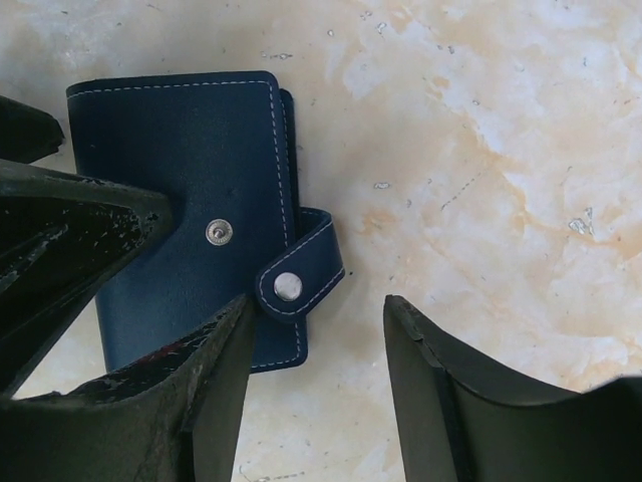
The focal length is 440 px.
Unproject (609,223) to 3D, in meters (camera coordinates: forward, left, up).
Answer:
(0.180, -0.123, 0.007)

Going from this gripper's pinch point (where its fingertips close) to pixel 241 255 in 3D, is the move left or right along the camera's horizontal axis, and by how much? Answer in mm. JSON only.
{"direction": "left", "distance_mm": 27}

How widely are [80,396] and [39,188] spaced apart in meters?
0.046

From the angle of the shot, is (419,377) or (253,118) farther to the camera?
(253,118)

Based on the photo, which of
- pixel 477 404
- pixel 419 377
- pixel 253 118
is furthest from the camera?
pixel 253 118

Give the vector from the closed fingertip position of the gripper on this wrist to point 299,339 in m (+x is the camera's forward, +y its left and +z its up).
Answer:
(0.005, 0.008, -0.014)

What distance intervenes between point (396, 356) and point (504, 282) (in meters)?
0.078

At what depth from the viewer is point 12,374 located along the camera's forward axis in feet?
0.324

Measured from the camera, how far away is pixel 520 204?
6.92 inches

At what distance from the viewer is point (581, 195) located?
17.7 centimetres

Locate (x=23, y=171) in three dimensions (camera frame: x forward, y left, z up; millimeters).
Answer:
(88, 60, 14)

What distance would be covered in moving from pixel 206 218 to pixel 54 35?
0.281 ft

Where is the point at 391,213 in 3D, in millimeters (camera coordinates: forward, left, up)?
(172, -28, 11)

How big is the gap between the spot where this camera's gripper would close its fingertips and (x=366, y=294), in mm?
33

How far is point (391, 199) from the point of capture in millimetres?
171

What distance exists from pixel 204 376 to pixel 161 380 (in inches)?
0.50

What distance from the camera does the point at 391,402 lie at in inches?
7.21

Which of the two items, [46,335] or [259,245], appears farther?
[259,245]

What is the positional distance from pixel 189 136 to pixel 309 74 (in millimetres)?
52

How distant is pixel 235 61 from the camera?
16.0 centimetres

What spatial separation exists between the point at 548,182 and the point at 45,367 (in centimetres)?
21.4

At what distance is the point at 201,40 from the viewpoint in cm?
15.8

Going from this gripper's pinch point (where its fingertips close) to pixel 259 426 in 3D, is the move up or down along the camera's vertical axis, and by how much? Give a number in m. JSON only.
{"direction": "down", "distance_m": 0.056}

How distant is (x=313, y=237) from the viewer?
0.150 m

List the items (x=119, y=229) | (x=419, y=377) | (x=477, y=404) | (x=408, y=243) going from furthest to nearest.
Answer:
(x=408, y=243)
(x=119, y=229)
(x=419, y=377)
(x=477, y=404)

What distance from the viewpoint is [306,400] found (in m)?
0.180

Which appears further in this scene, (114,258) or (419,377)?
(114,258)
